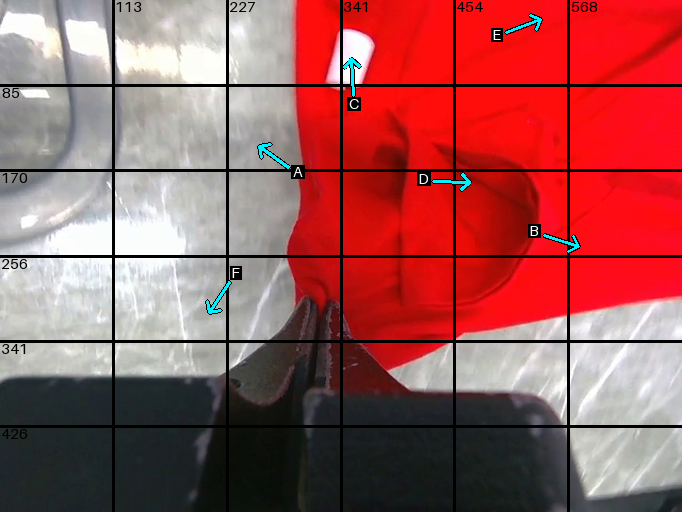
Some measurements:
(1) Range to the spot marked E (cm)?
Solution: 21.5 cm.
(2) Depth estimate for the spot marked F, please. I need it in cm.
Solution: 23.9 cm.
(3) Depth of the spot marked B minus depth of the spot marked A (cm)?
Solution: 5.2 cm.
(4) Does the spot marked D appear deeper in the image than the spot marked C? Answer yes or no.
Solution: Yes.
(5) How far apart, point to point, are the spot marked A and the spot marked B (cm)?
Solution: 20.9 cm.
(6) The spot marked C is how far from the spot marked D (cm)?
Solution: 9.1 cm.
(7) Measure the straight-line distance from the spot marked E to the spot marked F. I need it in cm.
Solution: 23.9 cm.
